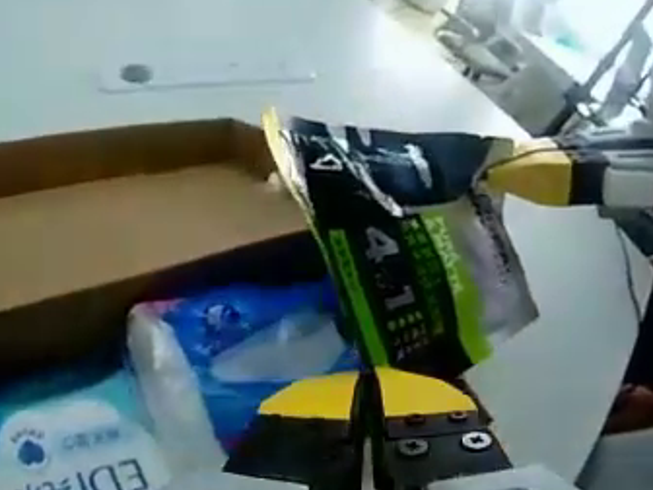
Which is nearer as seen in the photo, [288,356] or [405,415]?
[405,415]

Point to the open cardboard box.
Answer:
(24,236)

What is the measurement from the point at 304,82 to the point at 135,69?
230mm

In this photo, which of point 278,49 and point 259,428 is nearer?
point 259,428

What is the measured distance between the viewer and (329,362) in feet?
0.67

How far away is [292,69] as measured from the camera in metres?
0.54

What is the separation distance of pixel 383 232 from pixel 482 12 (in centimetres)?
294.1

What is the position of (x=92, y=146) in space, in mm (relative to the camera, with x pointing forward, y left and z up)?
(272, 181, 68)

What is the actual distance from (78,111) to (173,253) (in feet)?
0.84

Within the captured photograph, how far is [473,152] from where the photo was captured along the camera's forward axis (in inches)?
8.29

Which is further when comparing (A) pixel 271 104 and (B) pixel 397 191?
(A) pixel 271 104

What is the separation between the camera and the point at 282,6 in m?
0.69

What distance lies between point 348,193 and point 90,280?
0.408 feet

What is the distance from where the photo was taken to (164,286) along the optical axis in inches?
7.71

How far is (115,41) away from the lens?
429 millimetres

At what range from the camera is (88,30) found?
423 mm

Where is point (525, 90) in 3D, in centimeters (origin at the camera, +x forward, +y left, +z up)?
(221.5, -124.0, 94.5)

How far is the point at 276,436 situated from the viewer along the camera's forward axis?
0.08 m
